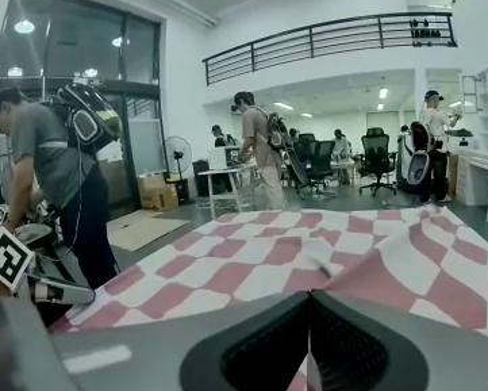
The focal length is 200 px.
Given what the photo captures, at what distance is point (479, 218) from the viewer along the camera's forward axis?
4.209 ft

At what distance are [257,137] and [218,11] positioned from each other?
5.104 meters

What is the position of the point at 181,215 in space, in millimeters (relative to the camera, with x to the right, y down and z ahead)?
(-1071, 342, 3654)

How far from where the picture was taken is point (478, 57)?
143.0 centimetres

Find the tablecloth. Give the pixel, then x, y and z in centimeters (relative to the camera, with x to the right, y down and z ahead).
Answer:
[286,248], at (8.4, 11.2, 42.1)

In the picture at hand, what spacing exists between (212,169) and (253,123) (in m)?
0.754

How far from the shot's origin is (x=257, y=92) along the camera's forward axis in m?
4.796

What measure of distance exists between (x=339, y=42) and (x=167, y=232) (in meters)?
4.778

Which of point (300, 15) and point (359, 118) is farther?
point (359, 118)

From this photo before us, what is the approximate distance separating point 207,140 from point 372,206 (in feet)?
15.512

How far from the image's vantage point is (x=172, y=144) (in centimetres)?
462.7

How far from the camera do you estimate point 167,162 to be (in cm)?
502.9

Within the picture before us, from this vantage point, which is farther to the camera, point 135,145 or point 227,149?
point 135,145

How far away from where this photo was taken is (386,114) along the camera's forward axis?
566.3 cm

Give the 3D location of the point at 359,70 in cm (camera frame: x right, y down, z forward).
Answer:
(212.1, -251.3, 321.1)

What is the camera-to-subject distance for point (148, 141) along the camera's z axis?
4.811 meters

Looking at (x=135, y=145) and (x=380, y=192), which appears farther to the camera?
(x=135, y=145)

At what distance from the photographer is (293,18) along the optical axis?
3803mm
